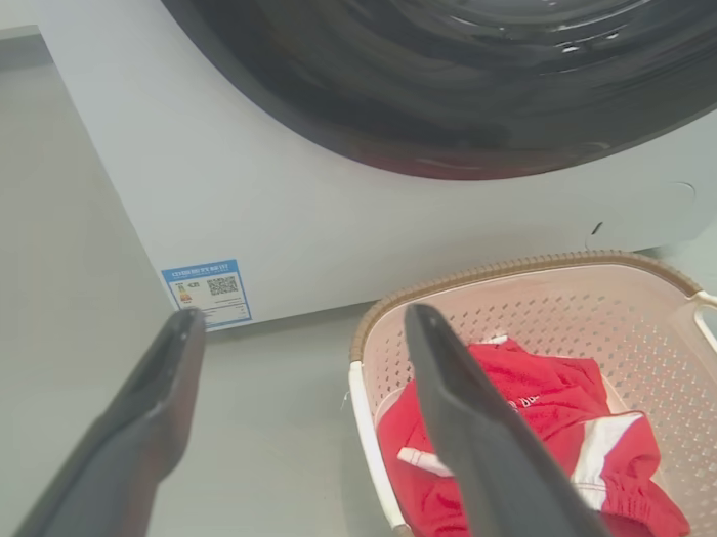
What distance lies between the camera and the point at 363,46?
27.3 cm

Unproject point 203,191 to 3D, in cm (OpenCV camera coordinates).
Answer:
(-11.1, -5.5, 35.8)

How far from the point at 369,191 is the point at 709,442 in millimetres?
331

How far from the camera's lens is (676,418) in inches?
17.29

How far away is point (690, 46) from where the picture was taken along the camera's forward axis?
31.1 cm

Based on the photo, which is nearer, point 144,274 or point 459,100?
point 459,100

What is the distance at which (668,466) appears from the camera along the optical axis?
442 mm

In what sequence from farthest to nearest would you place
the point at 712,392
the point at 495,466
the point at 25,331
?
the point at 25,331, the point at 712,392, the point at 495,466

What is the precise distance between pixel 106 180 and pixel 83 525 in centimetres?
75.4

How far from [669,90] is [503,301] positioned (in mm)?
205

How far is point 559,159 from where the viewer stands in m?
0.360

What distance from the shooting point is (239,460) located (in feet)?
1.531

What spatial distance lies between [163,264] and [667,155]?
1.447ft

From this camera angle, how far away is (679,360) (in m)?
0.435

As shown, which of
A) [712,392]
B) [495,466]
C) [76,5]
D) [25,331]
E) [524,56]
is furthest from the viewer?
[25,331]

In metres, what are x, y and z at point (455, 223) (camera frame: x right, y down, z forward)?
(0.085, -0.039, 0.457)

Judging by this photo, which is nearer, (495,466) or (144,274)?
(495,466)

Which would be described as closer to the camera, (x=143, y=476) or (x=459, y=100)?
(x=143, y=476)

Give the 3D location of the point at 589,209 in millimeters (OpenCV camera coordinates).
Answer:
(216, -55, 493)

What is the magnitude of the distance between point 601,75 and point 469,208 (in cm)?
15.3

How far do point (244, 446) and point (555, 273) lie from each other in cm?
32.6

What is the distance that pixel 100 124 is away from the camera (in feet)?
0.979

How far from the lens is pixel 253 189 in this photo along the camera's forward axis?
14.47 inches
